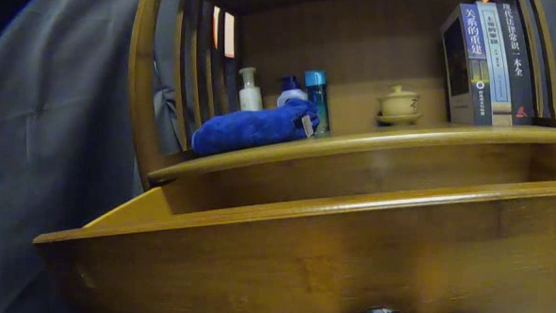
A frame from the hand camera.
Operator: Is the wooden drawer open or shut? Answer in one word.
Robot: Open
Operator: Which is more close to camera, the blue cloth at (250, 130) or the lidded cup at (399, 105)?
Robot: The blue cloth.
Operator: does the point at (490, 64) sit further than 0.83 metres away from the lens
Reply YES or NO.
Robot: NO.
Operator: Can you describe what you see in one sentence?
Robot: I see a wooden cabinet with a pulled-out drawer, and above it a shelf holding bottles, a rolled blue cloth, a small lidded cup and some upright books.
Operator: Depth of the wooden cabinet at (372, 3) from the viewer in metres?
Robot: 0.608 metres.
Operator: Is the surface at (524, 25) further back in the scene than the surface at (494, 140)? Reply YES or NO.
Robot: YES.
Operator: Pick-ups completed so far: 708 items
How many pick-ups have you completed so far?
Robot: 708 items
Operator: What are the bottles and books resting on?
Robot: They are on a wooden shelf.
